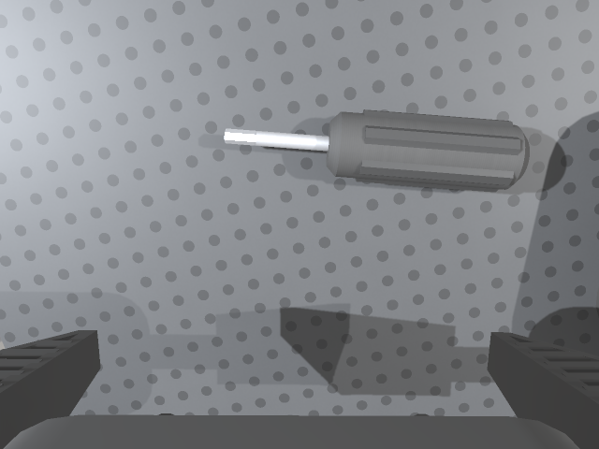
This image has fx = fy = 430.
Getting the TCP in line with the screwdriver takes 0.035 m right and 0.052 m up.
To land the fingertips on the surface at 156,197, translate the gripper 0.049 m left, 0.034 m up and 0.047 m forward.
The approach depth from the fingertips to the screwdriver is about 0.024 m.
In the wrist camera image, the vertical offset of the surface at 251,50 from the gripper's pointing line is 0.083 m up.
The TCP reaches the surface at 439,412 after a tool-frame translation of 0.057 m right, 0.051 m down and 0.046 m forward.
The axial distance from the jaws to the surface at 251,50 is 0.046 m.
